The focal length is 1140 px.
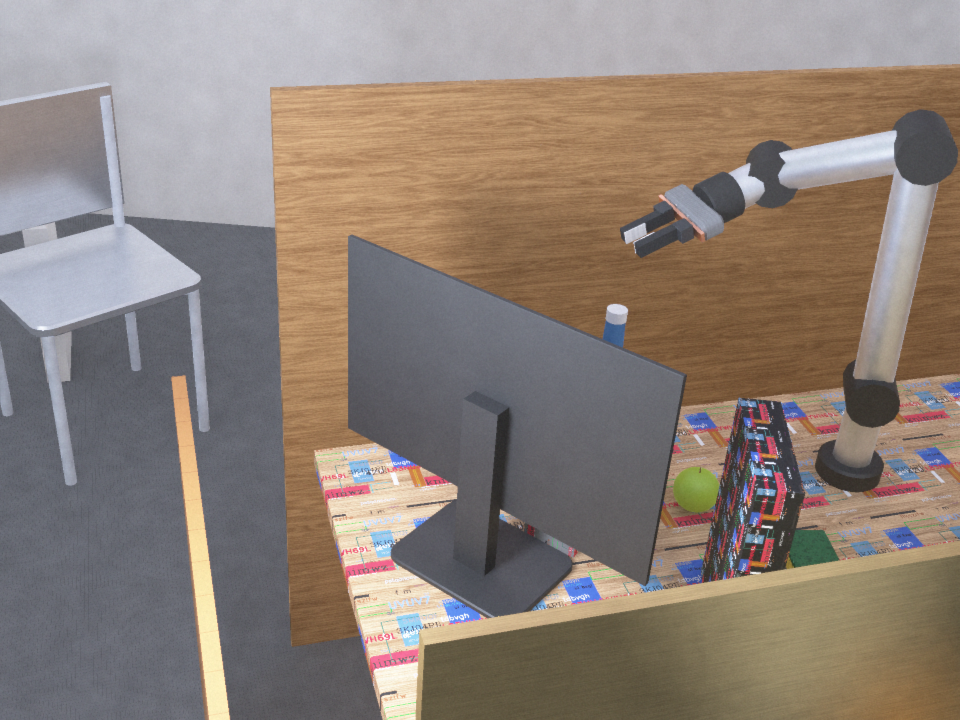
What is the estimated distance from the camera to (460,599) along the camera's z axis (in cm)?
153.8

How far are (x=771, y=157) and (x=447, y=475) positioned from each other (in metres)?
0.68

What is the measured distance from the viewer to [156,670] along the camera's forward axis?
2.37 m

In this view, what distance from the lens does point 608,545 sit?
4.724 ft

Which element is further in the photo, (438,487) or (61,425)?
(61,425)

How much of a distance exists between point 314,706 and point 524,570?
3.042 ft

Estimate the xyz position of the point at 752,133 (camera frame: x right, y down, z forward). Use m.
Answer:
(0.499, -0.415, 2.094)

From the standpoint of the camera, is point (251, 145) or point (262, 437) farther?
point (251, 145)

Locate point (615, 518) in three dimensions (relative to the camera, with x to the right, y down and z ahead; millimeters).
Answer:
(168, 196, 1414)

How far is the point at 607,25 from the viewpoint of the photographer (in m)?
3.73

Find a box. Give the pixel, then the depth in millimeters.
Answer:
(755,496), 1312 millimeters

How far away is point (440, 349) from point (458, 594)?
1.100ft

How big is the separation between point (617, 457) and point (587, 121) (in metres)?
0.81

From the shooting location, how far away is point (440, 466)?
1.58 meters

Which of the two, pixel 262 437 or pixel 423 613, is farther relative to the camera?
pixel 262 437

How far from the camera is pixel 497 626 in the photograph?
3.544ft

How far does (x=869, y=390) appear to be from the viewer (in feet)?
5.62

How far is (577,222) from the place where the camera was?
6.855ft
